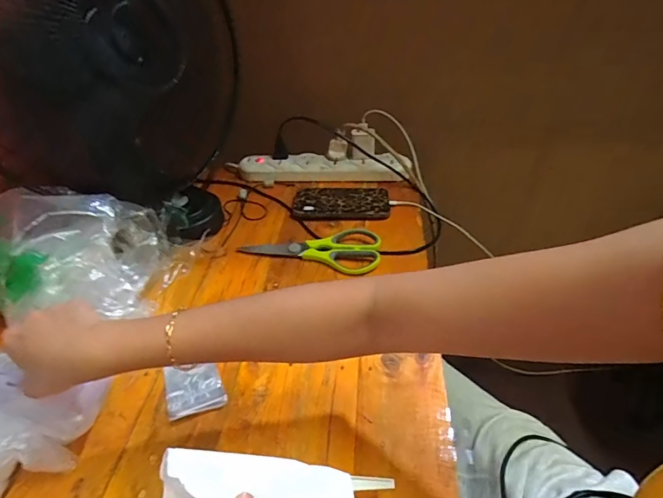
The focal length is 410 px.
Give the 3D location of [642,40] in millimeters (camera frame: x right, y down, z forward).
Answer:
(392, -263, 520)

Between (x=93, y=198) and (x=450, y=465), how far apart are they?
0.460 meters

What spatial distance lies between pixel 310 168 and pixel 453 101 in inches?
10.73

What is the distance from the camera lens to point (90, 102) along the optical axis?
0.526 m

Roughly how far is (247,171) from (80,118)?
26.6cm

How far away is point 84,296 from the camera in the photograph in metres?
0.431

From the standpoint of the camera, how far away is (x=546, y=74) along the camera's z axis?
1.900 ft

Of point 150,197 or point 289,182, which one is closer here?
point 150,197

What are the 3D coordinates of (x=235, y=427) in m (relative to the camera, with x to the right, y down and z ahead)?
(-0.092, 0.171, 0.396)

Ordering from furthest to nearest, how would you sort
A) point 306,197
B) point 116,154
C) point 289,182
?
point 289,182 > point 306,197 > point 116,154

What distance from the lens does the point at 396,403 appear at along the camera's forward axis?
1.336 feet

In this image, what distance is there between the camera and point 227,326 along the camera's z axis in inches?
12.53

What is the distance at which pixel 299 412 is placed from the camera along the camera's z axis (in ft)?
1.331

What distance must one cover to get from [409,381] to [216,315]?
0.707 feet

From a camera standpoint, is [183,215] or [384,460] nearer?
[384,460]

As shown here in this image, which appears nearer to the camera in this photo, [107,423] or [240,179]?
[107,423]

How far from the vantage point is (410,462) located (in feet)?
1.189

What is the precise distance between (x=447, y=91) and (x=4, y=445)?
71.1cm

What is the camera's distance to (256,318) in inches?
12.47

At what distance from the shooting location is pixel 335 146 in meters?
0.715

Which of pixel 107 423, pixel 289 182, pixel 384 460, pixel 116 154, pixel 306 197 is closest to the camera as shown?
pixel 384 460

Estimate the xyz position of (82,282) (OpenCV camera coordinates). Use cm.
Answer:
(-26.1, 3.5, 43.2)

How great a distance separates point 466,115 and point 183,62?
0.490 m
